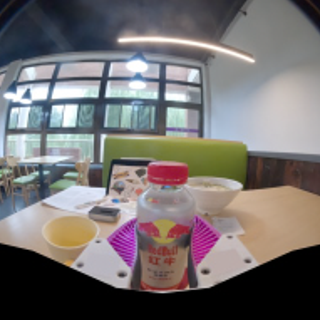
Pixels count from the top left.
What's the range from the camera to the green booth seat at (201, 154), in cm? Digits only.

119.9

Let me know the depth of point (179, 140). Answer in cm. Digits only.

120.3

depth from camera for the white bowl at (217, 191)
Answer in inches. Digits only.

13.6

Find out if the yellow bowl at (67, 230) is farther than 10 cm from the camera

yes

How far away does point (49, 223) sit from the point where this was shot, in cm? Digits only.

16.0

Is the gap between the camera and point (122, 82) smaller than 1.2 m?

no

